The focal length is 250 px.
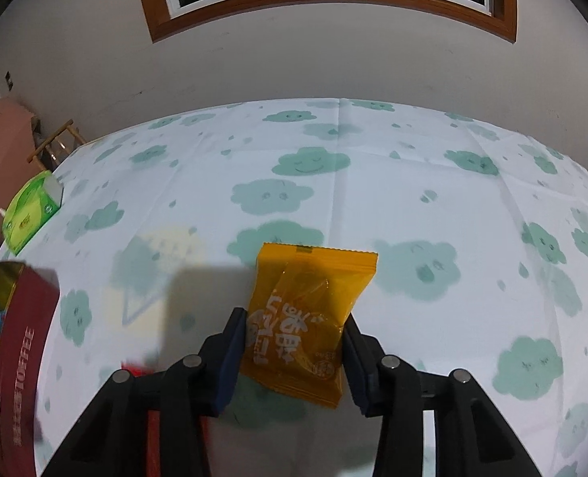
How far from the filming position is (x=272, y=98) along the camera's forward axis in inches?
36.55

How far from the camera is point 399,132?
24.9cm

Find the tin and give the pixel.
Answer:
(21, 373)

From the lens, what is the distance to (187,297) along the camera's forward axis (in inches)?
5.76

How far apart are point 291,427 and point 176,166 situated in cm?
27.1

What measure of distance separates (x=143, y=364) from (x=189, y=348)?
3.6 cm

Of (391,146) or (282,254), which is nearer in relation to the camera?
(282,254)

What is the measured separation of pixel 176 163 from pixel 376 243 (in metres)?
0.23

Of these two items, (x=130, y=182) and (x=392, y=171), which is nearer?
(x=392, y=171)

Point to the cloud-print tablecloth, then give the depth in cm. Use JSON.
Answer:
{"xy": [416, 172], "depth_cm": 20.1}

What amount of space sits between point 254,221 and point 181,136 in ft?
0.74

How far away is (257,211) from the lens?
0.617 feet

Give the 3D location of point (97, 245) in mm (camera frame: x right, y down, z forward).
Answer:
(-195, 5, 189)

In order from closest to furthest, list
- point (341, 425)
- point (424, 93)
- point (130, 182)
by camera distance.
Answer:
1. point (341, 425)
2. point (130, 182)
3. point (424, 93)

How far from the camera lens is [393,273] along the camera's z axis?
14.2 cm

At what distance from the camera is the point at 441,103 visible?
30.59 inches

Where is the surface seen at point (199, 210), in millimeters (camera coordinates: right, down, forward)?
(-79, -24, 197)

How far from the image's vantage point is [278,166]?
0.730 ft

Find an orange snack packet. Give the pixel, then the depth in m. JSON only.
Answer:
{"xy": [307, 317], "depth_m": 0.100}

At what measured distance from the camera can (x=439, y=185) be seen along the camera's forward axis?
18.8cm
